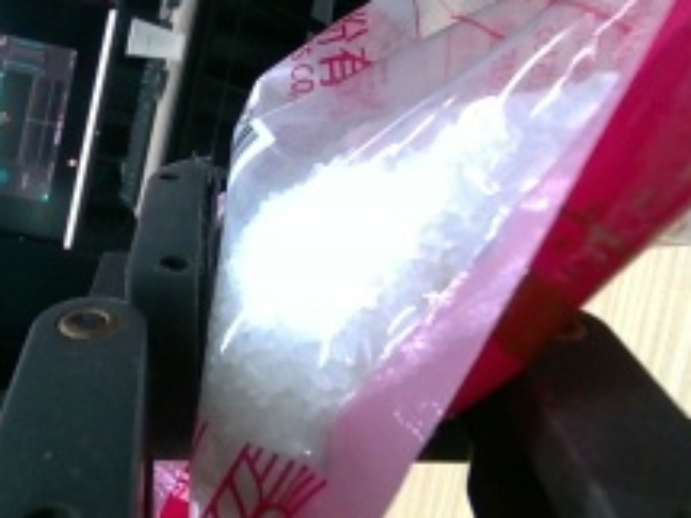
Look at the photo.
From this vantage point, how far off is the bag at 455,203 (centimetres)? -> Around 7.0 centimetres.
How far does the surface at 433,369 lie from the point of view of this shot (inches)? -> Close to 2.7 inches.
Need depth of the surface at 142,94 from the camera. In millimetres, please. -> Approximately 1503 millimetres.
